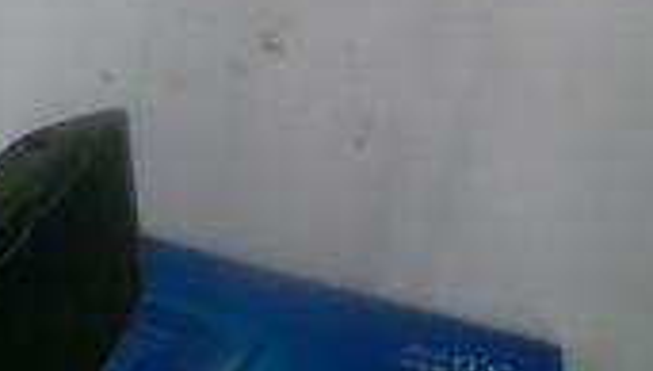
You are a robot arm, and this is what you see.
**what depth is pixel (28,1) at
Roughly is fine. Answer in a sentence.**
The distance between the camera and pixel (28,1) comes out to 28 centimetres.

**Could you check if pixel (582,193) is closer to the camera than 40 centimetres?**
yes

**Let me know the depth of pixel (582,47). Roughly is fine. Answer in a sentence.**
Measured from the camera, pixel (582,47) is 25 centimetres away.

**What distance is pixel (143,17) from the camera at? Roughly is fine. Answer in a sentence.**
Looking through the camera, pixel (143,17) is about 27 centimetres away.

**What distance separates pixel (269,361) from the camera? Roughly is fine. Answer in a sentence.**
The distance between the camera and pixel (269,361) comes out to 24 centimetres.

